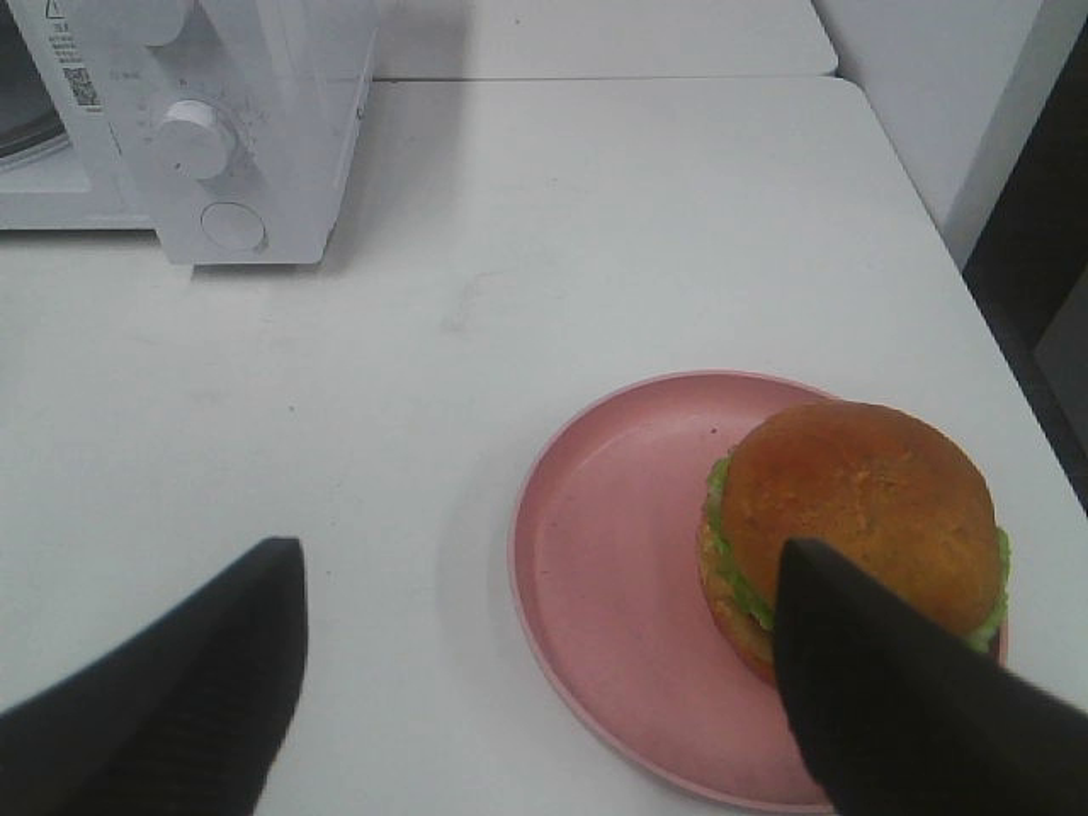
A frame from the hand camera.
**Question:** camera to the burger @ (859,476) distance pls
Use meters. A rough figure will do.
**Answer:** It's roughly 0.30 m from the lens.

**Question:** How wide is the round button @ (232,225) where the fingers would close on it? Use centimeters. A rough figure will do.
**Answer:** Close to 4 cm.

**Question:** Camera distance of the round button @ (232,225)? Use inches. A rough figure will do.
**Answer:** 20 in, roughly.

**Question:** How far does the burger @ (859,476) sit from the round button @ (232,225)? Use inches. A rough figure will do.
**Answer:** About 15 in apart.

